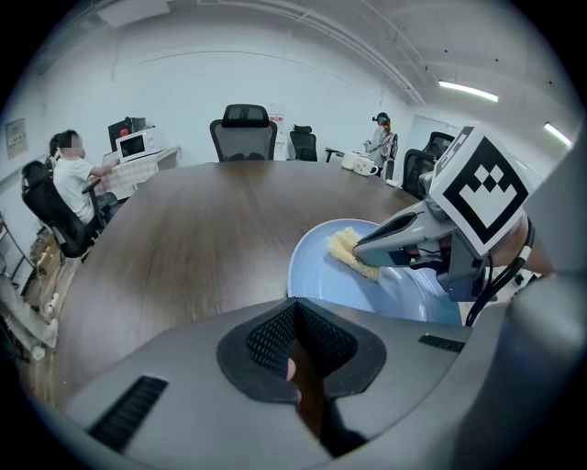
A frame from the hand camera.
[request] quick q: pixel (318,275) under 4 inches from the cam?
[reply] No.
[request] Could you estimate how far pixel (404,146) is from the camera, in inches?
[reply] 138.5 inches.
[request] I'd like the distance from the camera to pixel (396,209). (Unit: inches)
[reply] 16.4 inches.
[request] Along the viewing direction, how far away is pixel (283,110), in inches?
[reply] 79.4 inches.
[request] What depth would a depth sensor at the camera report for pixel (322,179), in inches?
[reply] 20.2 inches.
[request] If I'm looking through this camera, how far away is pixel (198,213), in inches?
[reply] 9.7 inches.
